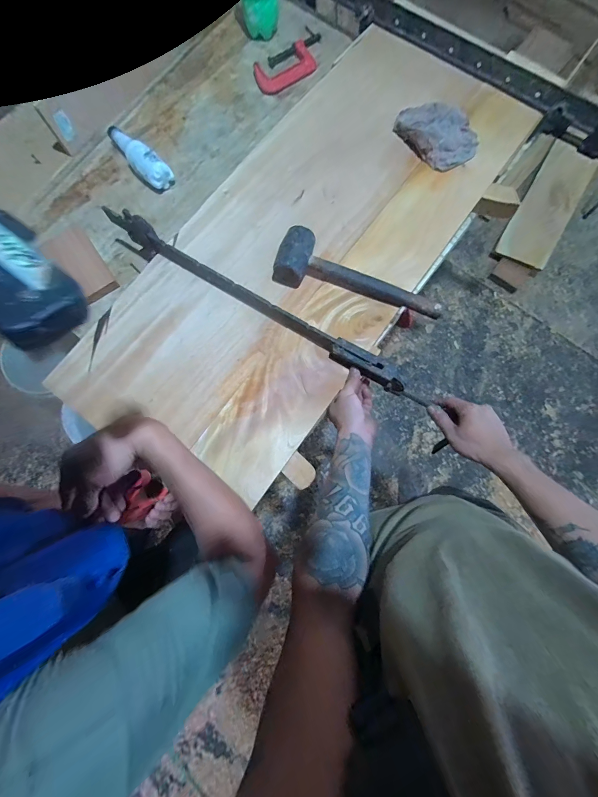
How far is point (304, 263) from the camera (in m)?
0.58
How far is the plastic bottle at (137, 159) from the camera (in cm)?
74.2
